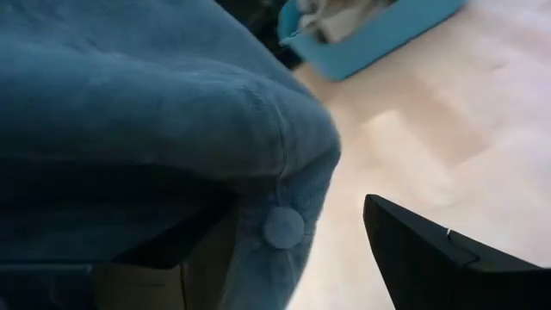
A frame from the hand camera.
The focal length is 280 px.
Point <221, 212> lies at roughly 8.6cm from the camera.
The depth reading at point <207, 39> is 10.3cm.
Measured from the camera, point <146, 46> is 9.2cm away.
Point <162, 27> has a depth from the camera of 9.6cm.
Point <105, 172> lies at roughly 8.1cm from the camera.
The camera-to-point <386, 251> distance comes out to 8.8cm.
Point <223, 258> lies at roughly 8.4cm from the camera.
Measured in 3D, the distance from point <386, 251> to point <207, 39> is 9.6cm.
